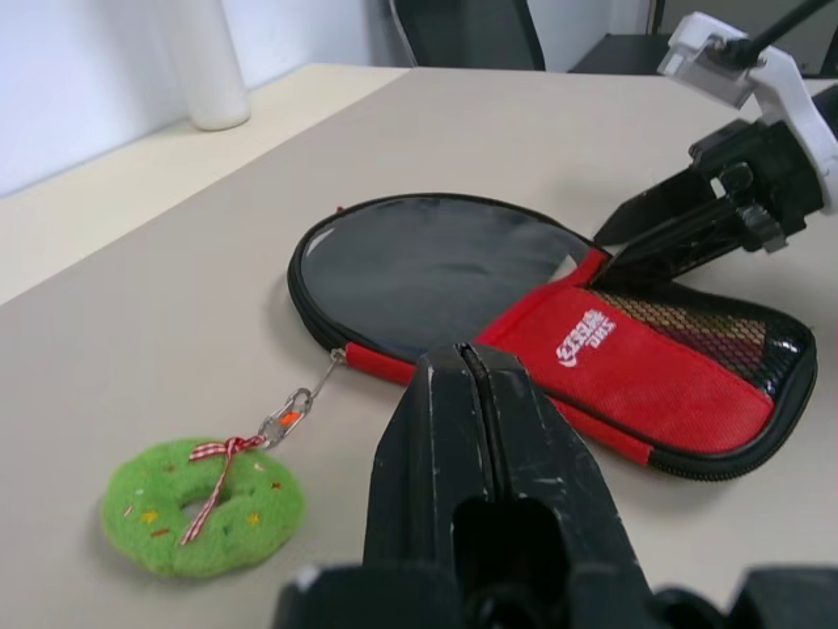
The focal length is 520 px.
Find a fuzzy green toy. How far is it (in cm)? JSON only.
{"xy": [257, 514], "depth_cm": 19.3}
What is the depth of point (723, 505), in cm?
19.0
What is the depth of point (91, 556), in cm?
19.5
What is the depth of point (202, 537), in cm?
18.9
